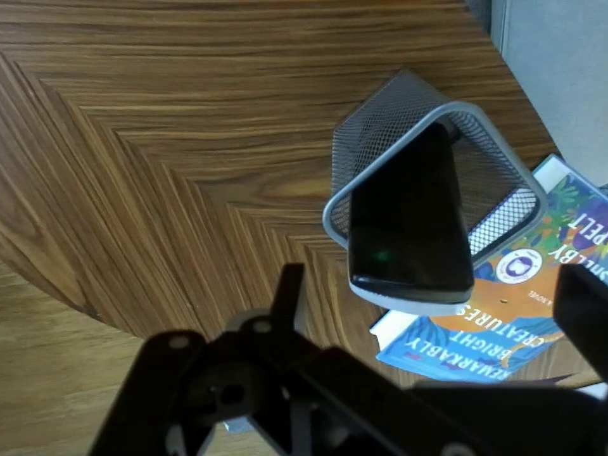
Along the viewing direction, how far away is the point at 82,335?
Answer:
approx. 1576 mm
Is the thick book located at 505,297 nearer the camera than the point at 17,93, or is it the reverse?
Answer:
the point at 17,93
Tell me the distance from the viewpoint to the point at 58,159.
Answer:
approx. 335 mm
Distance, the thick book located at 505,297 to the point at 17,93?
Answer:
approx. 389 mm
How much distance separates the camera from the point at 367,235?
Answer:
approx. 230 mm
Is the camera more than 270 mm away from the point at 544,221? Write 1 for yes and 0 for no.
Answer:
1
